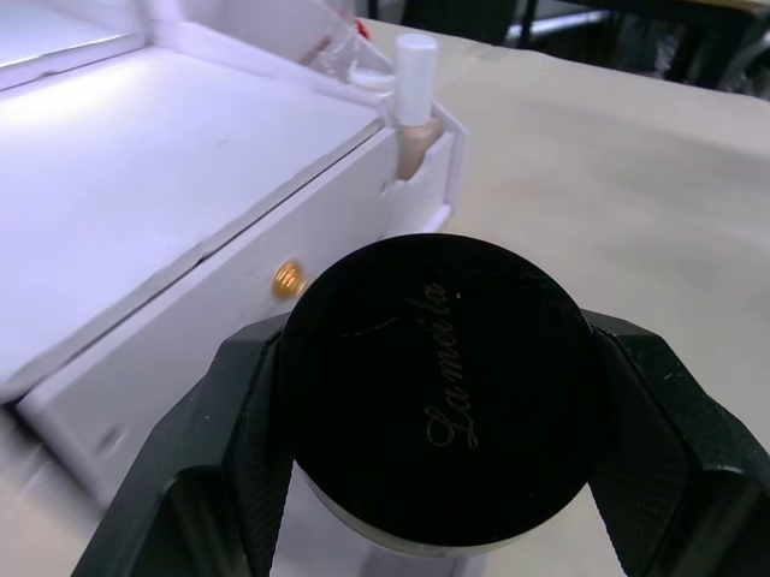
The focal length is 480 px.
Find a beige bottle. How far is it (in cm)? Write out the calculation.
Pixel: (415, 48)
Edge pixels: (415, 33), (419, 166)
Apparent size = √((419 - 415)² + (166 - 33)²) = 133 px
Real size ≈ 7.2 cm
Distance = focal length · real size / apparent size = 480 · 7.2 / 133 = 26.0 cm
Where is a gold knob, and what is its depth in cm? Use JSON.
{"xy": [290, 285], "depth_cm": 15.0}
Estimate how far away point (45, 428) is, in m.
0.093
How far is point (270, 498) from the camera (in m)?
0.074
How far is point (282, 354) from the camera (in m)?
0.075
